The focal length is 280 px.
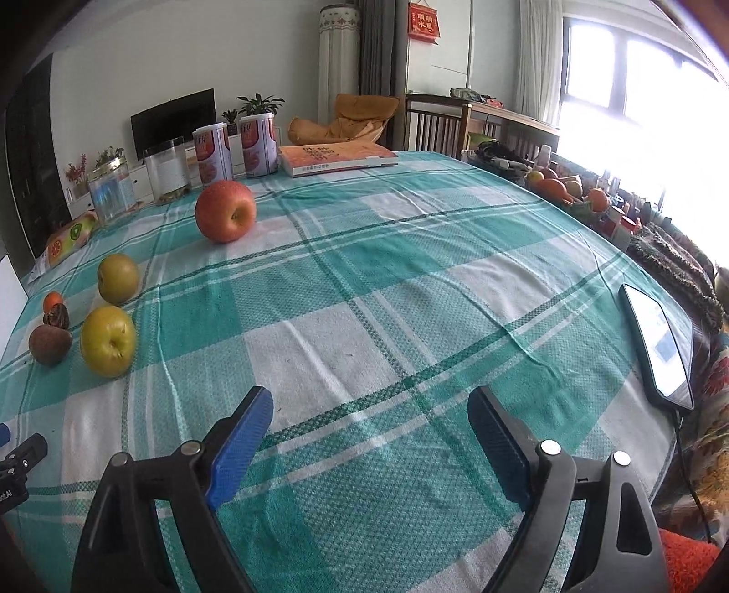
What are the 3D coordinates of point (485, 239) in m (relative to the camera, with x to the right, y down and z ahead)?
(0.127, -0.082, 0.282)

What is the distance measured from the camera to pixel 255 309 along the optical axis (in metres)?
0.193

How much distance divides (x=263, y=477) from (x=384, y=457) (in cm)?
5.9

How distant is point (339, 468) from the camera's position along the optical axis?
0.117m

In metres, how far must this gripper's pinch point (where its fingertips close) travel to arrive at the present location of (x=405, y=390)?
0.028

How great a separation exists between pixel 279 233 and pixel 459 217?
0.688 feet

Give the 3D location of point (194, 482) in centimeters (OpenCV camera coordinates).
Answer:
(-4.5, 4.4, 5.3)

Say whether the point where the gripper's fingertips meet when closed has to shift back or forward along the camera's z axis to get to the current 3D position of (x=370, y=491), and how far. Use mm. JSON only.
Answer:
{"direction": "back", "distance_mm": 21}

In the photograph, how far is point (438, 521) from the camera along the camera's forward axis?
9.7cm

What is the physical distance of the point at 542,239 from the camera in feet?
0.979

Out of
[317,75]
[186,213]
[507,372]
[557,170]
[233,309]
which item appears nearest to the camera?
[507,372]

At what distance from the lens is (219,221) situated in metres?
0.235

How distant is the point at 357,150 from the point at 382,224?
292 millimetres

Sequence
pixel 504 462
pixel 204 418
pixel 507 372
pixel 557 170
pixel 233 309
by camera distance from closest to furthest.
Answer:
pixel 504 462
pixel 204 418
pixel 507 372
pixel 233 309
pixel 557 170

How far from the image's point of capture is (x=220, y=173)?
40.2 centimetres

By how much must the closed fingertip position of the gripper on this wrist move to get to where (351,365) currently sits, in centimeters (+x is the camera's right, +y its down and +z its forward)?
(-1.1, -0.7, 3.2)

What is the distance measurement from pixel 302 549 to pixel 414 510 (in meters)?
0.053

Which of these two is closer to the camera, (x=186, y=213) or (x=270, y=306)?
(x=270, y=306)

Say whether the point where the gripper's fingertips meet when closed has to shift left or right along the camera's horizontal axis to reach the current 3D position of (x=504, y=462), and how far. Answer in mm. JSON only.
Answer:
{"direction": "right", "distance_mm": 42}

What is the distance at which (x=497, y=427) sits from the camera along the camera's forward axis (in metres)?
0.083

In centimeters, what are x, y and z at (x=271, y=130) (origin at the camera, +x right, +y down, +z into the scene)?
(-17.4, -32.7, 40.3)

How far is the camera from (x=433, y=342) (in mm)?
175

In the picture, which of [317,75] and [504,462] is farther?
[317,75]

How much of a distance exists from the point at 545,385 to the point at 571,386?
2.4 centimetres

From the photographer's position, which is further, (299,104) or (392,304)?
(299,104)

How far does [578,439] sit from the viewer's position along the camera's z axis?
11.9 centimetres

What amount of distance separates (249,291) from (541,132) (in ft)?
10.667
